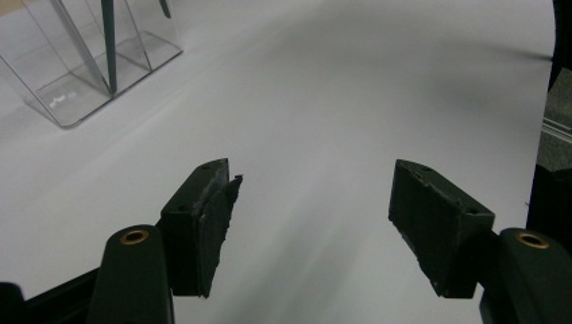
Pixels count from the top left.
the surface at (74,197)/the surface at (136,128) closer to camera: the surface at (74,197)
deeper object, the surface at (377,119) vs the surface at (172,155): the surface at (377,119)
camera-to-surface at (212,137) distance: 226 mm
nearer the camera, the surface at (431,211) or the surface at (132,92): the surface at (431,211)
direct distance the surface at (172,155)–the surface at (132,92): 79 mm
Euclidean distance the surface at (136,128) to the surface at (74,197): 65 mm
